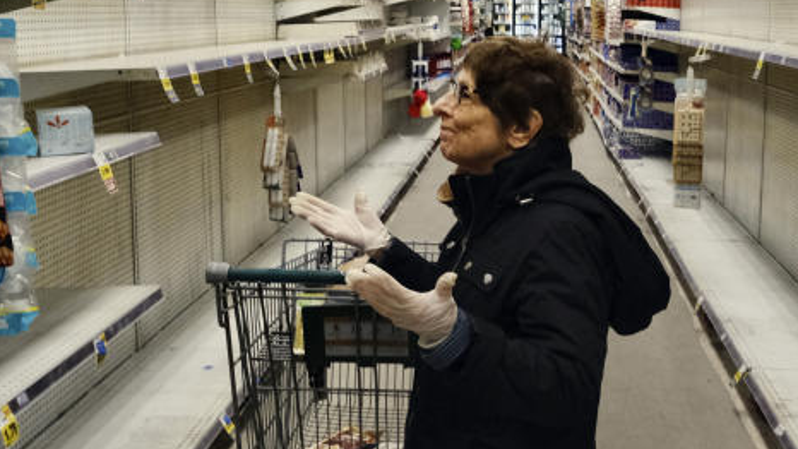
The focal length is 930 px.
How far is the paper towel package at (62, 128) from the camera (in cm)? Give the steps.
Edges: (36, 132), (95, 132)
True size ≈ 16.3 cm
Apparent size = 95 - 36 = 59 px
Distance = focal length · true size / apparent size = 930 · 16.3 / 59 = 256.9 cm
